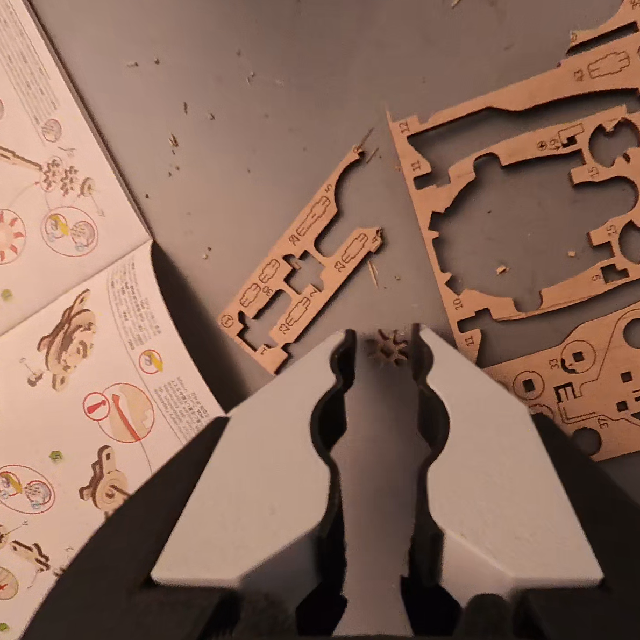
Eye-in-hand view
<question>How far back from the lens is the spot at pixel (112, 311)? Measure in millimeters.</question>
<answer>About 175 mm.</answer>
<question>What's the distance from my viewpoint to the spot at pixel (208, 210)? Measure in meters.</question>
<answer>About 0.182 m.</answer>
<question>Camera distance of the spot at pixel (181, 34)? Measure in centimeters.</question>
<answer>About 19.1 cm.</answer>
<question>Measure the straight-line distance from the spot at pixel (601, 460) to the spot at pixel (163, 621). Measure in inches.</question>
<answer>About 5.5 in.</answer>
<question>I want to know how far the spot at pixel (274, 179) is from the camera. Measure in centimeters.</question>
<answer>About 17.5 cm.</answer>
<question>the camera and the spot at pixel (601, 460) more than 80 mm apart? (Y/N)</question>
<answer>Y.</answer>
